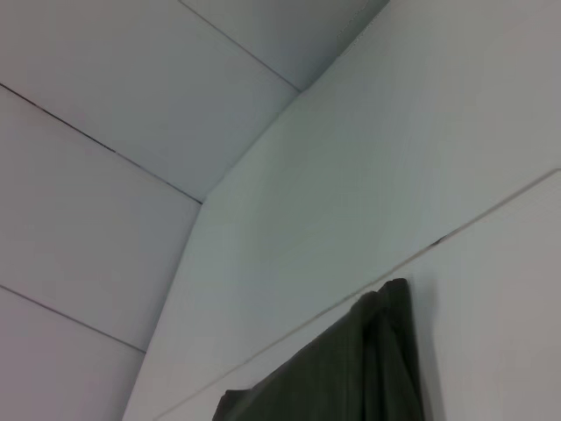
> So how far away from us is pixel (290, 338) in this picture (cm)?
roughly 56 cm
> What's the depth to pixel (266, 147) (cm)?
roughly 105 cm
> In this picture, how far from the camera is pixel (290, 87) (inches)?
roughly 41 in
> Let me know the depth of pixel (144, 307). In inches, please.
roughly 42 in
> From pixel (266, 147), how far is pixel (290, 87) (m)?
roughly 0.13 m
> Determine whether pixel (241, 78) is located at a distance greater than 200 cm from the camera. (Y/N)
N
